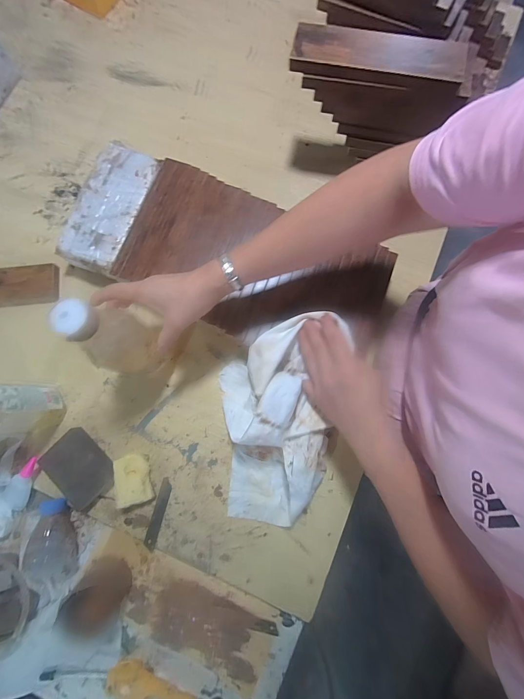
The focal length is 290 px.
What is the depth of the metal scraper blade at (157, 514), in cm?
43.3
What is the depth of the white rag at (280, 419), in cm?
41.0
